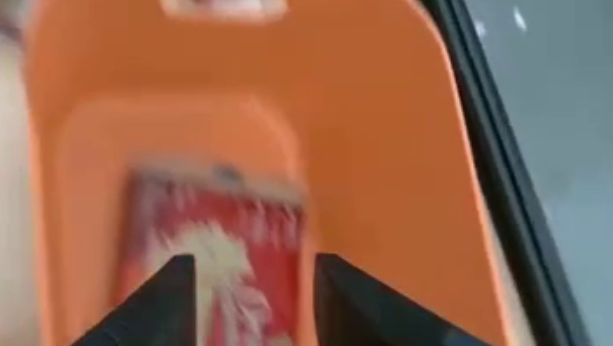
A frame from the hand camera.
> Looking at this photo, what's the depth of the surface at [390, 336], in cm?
Approx. 7.5 centimeters.
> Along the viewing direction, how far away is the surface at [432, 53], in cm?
Approx. 27.4 centimeters.
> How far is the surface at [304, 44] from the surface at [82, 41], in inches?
Approx. 4.2 inches.
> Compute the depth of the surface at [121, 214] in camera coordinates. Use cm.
Approx. 28.9 centimeters.
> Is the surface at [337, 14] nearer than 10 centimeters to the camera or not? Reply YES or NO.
NO.
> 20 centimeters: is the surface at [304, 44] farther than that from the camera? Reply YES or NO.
YES.
